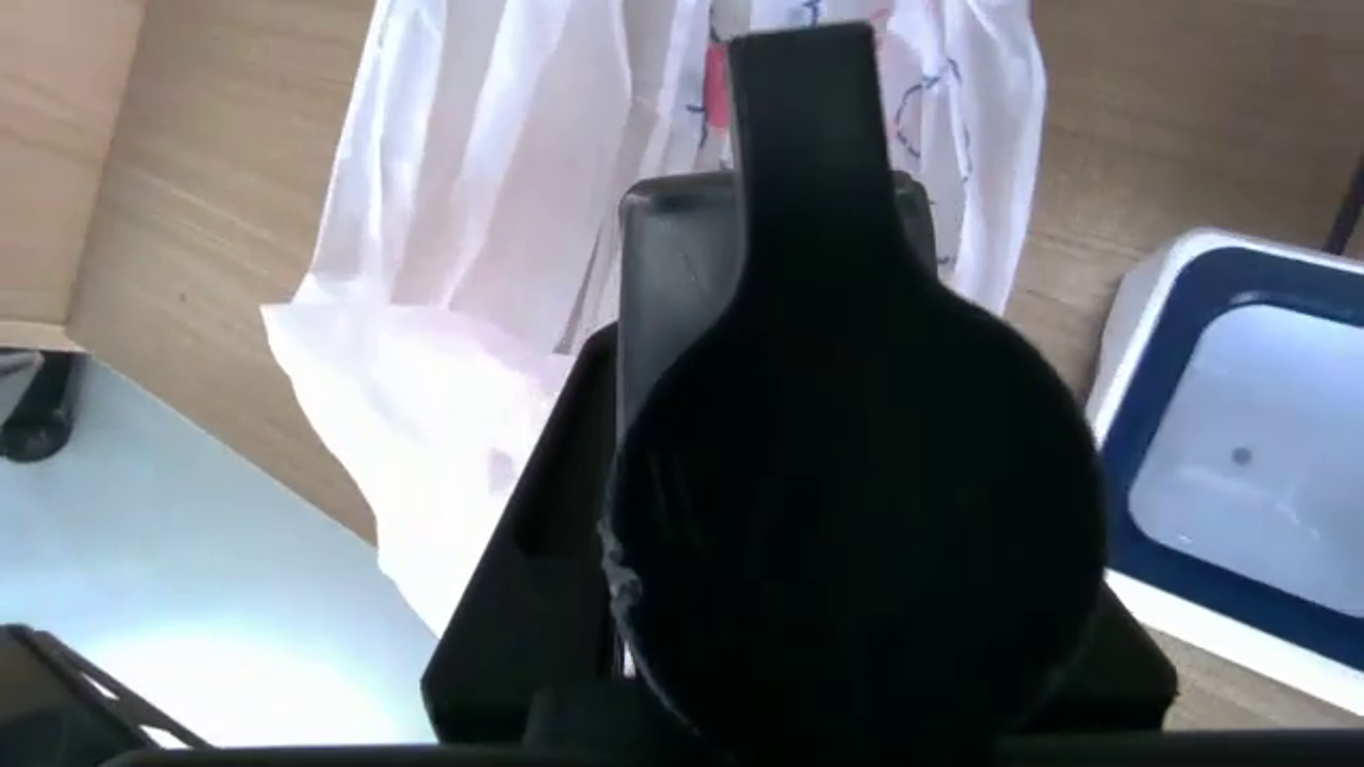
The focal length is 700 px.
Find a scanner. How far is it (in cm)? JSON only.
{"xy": [1258, 437], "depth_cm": 17.6}
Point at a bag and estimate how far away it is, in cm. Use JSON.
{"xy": [480, 235], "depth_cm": 30.5}
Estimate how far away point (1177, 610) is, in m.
0.182
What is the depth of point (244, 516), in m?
1.523
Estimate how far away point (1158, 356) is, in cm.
18.3
